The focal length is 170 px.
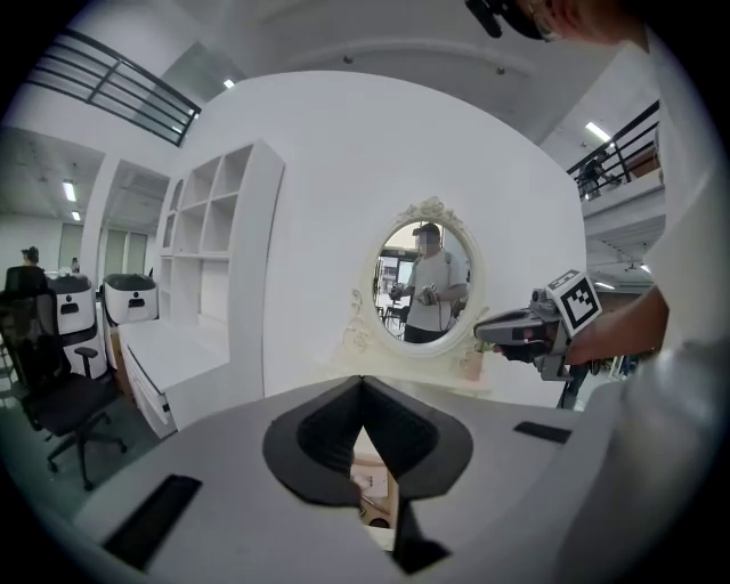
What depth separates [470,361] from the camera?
66.5 centimetres

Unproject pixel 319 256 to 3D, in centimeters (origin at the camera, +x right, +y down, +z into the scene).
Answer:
(-22.1, -18.4, 84.8)

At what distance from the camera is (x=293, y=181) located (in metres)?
0.878

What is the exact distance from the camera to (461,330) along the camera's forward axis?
2.344 feet

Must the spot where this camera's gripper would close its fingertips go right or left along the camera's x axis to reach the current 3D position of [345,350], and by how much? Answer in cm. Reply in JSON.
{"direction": "left", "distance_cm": 9.7}

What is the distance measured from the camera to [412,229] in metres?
0.757

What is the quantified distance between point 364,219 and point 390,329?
53.9 centimetres

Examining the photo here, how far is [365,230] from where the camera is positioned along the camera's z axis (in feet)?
2.597

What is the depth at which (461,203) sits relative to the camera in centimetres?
69.0

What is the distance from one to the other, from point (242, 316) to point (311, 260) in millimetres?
470

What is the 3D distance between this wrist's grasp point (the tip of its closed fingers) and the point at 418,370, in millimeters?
754

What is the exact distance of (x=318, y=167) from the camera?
840mm

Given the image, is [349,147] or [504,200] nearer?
[504,200]

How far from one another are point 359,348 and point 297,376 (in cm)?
44.5

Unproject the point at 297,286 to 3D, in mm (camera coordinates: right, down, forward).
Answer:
(-353, -29, 882)

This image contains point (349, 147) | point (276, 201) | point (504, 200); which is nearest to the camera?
point (504, 200)

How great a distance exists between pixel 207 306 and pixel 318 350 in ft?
3.219

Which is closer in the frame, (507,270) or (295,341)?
(507,270)

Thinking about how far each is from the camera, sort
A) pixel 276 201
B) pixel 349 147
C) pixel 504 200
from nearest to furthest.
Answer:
pixel 504 200, pixel 349 147, pixel 276 201

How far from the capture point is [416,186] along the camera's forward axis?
0.730m

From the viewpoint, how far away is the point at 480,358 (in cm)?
62.4

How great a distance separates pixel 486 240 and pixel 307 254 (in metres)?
0.875

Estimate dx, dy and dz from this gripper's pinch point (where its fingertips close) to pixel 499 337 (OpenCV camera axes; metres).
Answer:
(0.209, 0.018, 0.120)

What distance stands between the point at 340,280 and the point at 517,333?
0.717 metres

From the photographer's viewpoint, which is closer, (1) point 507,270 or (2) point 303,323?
(1) point 507,270

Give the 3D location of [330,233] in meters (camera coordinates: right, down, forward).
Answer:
(-0.167, -0.297, 0.832)

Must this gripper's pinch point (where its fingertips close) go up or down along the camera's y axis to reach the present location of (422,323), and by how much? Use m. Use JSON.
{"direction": "down", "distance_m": 0.093}
